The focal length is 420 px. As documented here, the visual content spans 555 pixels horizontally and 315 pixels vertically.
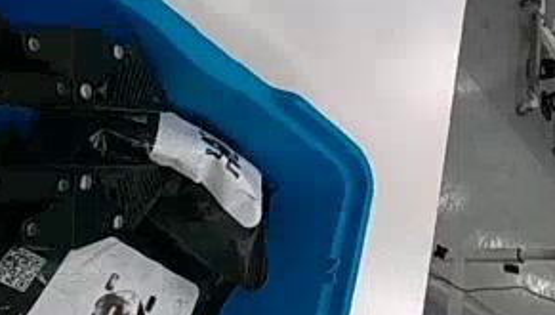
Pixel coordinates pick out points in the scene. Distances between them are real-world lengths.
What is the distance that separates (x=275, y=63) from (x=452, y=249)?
6.096 ft

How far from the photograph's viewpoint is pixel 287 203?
26.7cm

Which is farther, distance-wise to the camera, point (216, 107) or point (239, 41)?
point (239, 41)

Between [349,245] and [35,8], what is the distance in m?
0.19

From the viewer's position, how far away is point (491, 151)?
2284mm

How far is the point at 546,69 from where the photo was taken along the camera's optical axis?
8.937 feet

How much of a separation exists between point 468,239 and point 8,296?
7.006 ft

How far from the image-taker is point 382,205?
0.37 meters

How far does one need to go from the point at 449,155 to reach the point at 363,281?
1.83 meters

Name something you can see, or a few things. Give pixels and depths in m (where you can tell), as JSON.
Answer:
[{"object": "packet", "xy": [210, 167]}, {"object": "black packets", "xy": [212, 245], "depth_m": 0.209}, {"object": "square code", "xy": [20, 270], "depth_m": 0.167}]

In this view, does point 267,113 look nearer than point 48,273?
No

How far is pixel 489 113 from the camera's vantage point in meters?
2.35

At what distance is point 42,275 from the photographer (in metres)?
0.17

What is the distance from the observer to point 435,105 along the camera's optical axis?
45.9 cm

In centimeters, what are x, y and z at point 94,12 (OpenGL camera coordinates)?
(-7.9, 6.3, -18.0)

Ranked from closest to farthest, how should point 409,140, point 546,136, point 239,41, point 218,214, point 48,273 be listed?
1. point 48,273
2. point 218,214
3. point 239,41
4. point 409,140
5. point 546,136

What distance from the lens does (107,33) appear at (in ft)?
0.62

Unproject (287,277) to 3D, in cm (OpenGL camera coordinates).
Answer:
(0.6, -6.7, -23.7)
